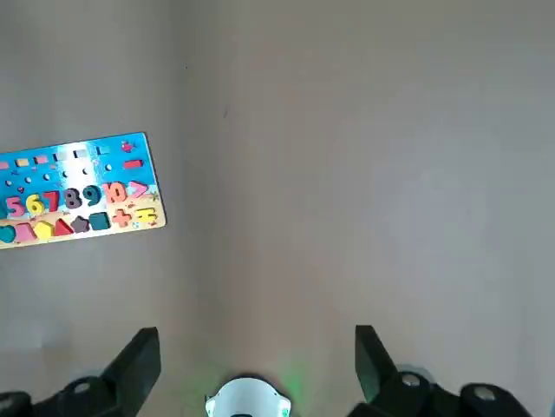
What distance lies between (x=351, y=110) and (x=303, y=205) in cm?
18.8

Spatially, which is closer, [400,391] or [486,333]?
[400,391]

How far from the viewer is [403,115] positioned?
586mm

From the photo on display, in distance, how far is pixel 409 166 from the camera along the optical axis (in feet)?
1.997

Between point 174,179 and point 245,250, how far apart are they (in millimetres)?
189

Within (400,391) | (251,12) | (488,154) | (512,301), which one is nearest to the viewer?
(400,391)

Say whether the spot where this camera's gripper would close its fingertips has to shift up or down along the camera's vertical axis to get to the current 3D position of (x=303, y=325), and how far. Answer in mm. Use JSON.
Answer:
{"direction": "down", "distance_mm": 184}

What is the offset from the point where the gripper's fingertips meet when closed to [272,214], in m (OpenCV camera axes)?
(-0.002, -0.047, 0.479)

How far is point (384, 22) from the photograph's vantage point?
549mm

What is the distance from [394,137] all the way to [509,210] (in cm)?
26.4

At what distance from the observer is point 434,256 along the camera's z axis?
65.2 cm

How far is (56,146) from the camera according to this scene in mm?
602

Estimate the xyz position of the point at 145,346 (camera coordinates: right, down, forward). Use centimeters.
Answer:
(-5.0, 5.1, 12.4)

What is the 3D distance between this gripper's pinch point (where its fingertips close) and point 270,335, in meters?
0.584

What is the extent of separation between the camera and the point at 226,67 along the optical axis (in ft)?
1.869

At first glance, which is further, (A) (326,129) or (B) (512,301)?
(B) (512,301)

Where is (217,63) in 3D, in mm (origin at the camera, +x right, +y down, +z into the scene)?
(-104, -248, 568)

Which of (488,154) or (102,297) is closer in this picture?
(488,154)

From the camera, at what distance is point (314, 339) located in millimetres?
702

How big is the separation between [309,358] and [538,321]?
0.477m

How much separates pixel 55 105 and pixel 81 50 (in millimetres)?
107

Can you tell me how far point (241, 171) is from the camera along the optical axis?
0.615m

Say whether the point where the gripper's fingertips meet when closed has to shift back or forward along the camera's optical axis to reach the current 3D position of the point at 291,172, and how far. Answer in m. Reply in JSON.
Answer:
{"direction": "forward", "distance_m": 0.459}

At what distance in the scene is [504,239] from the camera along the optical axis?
0.641 m

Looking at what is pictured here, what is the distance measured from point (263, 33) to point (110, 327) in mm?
646

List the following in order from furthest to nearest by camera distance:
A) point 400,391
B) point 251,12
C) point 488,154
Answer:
point 488,154 > point 251,12 > point 400,391

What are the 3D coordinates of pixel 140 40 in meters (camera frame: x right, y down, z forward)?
(-0.231, -0.284, 0.560)
